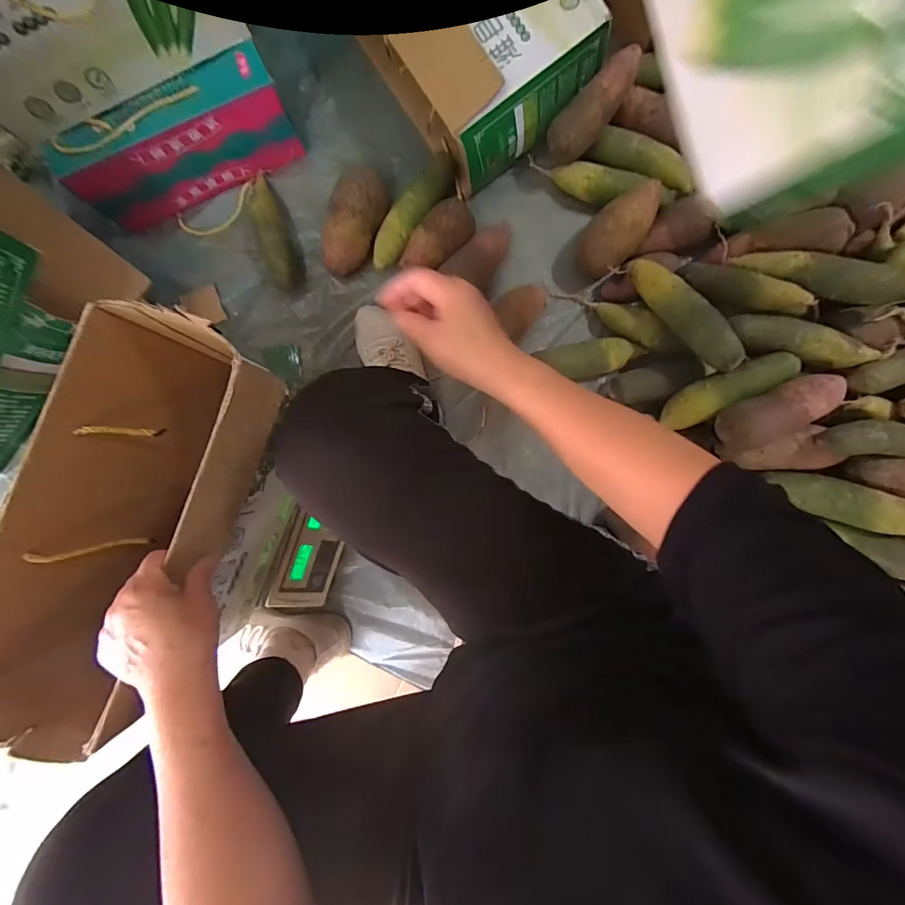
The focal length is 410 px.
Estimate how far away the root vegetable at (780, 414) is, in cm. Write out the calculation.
Edges: (717, 438), (846, 383)
True span: about 19.4 cm
Span in pixels = sqrt((846 - 717)^2 + (438 - 383)^2) = 140 px
Depth = focal length * true span / span in pixels = 410 * 19.4 / 140 = 56.8 cm
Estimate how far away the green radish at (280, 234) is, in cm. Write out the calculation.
Edges: (256, 176), (295, 294)
True span: about 20.7 cm
Span in pixels = sqrt((295 - 256)^2 + (294 - 176)^2) = 124 px
Depth = focal length * true span / span in pixels = 410 * 20.7 / 124 = 68.4 cm
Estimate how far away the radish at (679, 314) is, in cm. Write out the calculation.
Edges: (630, 262), (741, 364)
True span: about 22.3 cm
Span in pixels = sqrt((741 - 630)^2 + (364 - 262)^2) = 151 px
Depth = focal length * true span / span in pixels = 410 * 22.3 / 151 = 60.5 cm
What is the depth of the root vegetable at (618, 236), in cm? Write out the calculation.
Edges: (662, 185), (578, 270)
True span: about 19.5 cm
Span in pixels = sqrt((662 - 578)^2 + (270 - 185)^2) = 120 px
Depth = focal length * true span / span in pixels = 410 * 19.5 / 120 = 66.6 cm
